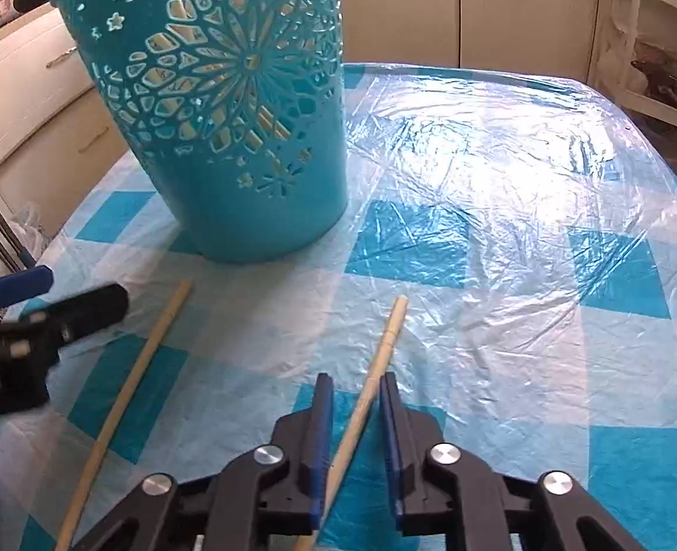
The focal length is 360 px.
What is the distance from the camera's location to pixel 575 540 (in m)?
0.043

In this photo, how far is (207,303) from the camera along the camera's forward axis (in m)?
0.168

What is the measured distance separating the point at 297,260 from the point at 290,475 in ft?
0.390

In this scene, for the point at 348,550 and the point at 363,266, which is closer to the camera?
the point at 348,550

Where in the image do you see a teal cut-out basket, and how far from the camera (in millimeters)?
[227,108], 115 millimeters

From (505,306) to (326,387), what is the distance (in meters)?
0.084

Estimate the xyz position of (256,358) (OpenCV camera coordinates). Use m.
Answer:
(-0.034, 0.034, 0.144)

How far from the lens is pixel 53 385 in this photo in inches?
5.75

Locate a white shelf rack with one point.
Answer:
[676, 78]

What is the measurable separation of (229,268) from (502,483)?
0.156 meters

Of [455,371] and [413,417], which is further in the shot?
[455,371]

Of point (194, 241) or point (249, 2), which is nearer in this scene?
point (249, 2)

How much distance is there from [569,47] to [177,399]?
3.532 ft

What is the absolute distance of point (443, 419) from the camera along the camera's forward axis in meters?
0.116

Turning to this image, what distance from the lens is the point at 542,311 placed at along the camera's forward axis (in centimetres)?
13.8

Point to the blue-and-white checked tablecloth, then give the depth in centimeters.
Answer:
(535, 267), 15.4 centimeters

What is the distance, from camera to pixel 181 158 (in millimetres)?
128

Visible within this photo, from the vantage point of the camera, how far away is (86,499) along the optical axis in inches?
4.10

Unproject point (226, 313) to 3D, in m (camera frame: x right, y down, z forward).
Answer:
(-0.052, 0.017, 0.162)

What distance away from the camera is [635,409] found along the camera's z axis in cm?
9.9
